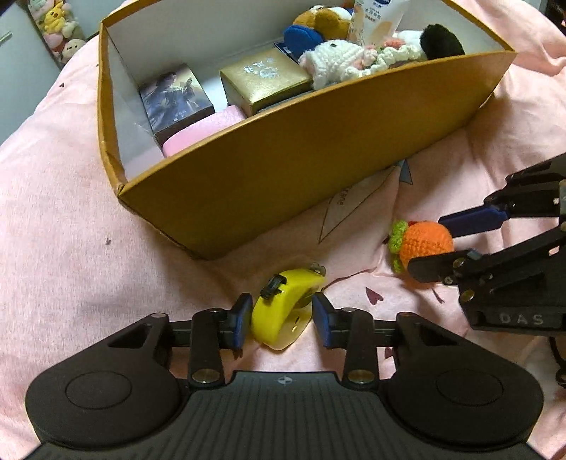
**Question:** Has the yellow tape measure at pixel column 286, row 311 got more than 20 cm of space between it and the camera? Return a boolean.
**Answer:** False

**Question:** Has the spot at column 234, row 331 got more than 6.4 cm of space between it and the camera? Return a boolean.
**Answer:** True

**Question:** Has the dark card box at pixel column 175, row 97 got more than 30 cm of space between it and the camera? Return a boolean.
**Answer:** False

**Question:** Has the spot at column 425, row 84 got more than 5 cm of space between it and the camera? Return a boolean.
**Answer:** True

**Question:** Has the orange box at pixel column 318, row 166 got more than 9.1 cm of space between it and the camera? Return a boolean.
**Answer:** True

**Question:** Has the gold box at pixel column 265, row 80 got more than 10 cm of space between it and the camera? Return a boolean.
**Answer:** True

